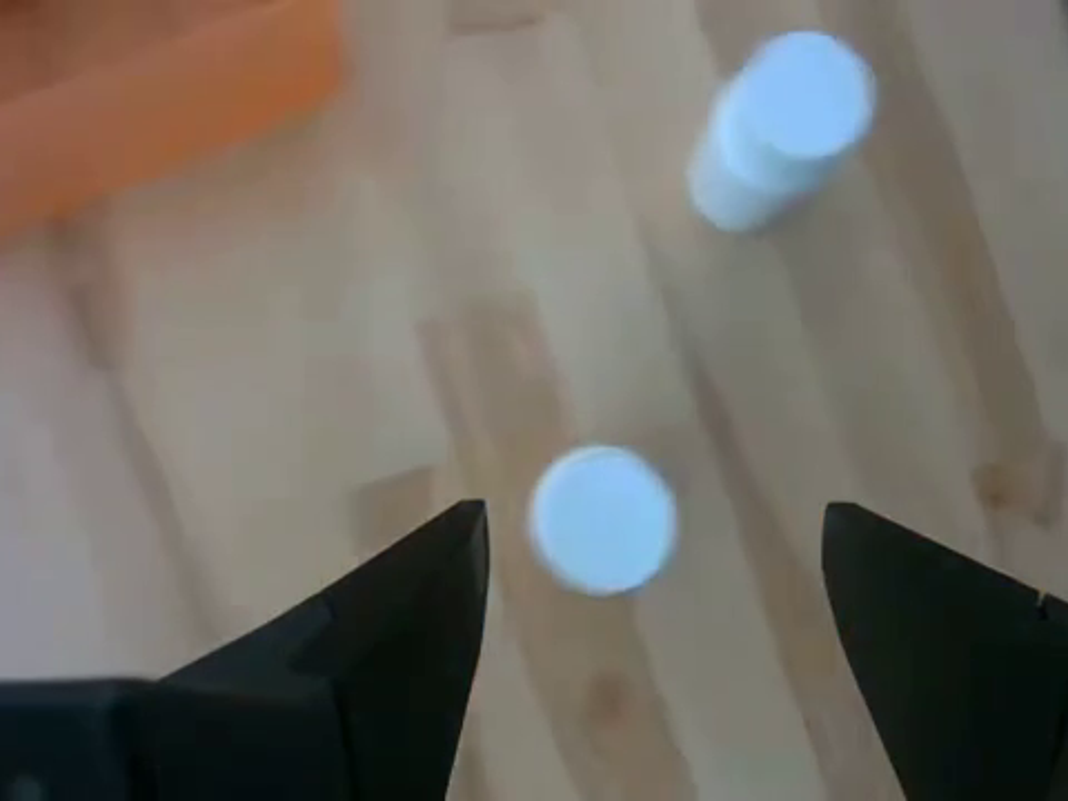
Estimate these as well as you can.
check: width of the white cap at (604,508) < 3.5 in?
A) Yes
B) No
-> A
What would a ruler say the white pill bottle at (793,112) is, lengthwise?
A) 14 in
B) 8 in
C) 3 in
D) 5 in
-> C
Quick check: the white pill bottle at (793,112) wider than 3.1 in?
A) Yes
B) No
-> B
Guess how far the white cap at (604,508) is from the lens.
A) 8 in
B) 16 in
-> A
